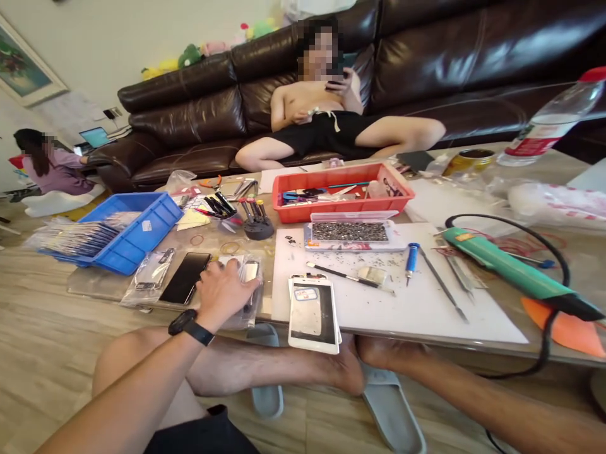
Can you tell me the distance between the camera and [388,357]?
0.47 m

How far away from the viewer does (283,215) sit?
512 mm

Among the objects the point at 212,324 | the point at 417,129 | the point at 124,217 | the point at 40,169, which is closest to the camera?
the point at 212,324

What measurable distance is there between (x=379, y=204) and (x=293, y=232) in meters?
0.20

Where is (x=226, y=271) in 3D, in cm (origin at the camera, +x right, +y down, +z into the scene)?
(-14.5, 11.6, 35.5)

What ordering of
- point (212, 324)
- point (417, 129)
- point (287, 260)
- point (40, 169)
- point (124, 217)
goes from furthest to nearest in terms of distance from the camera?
1. point (40, 169)
2. point (417, 129)
3. point (124, 217)
4. point (287, 260)
5. point (212, 324)

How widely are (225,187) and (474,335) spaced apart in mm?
711

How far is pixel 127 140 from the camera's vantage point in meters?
1.17

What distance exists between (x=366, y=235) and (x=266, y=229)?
21.5 centimetres

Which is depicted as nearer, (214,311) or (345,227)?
(214,311)

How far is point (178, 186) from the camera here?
28.16 inches

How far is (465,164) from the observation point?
0.59m

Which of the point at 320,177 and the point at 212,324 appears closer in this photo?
the point at 212,324

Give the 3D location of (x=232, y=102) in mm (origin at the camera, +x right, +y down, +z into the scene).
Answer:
(-442, -1056, 1191)

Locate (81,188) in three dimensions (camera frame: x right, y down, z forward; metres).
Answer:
(-1.887, -0.447, 1.231)

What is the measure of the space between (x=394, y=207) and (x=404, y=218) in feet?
0.20

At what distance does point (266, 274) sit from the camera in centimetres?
42.3

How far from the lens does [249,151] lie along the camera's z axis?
2.800 feet

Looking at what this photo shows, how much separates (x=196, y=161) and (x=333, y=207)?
3.332 feet

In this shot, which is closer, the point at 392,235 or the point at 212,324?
the point at 212,324

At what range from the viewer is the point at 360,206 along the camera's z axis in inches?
20.14

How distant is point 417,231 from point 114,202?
2.956 feet

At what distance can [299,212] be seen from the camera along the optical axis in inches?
20.25
